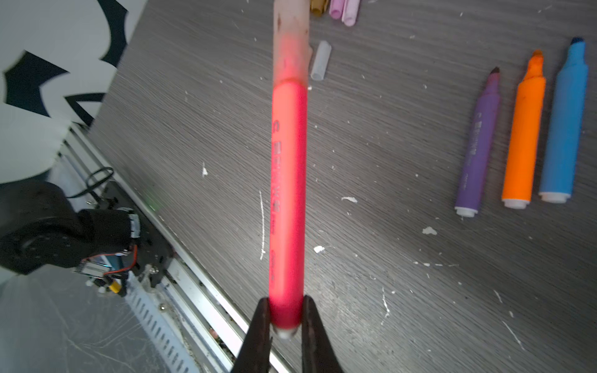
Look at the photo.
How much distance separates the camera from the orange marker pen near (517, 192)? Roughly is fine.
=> About 16 cm
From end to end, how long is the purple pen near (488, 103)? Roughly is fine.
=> About 12 cm
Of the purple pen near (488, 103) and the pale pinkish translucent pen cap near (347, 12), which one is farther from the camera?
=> The pale pinkish translucent pen cap
